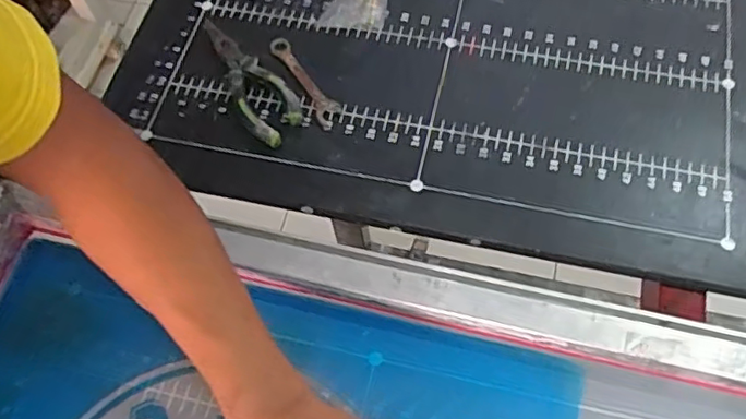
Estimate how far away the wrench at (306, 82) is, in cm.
60.6
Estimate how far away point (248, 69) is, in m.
0.59
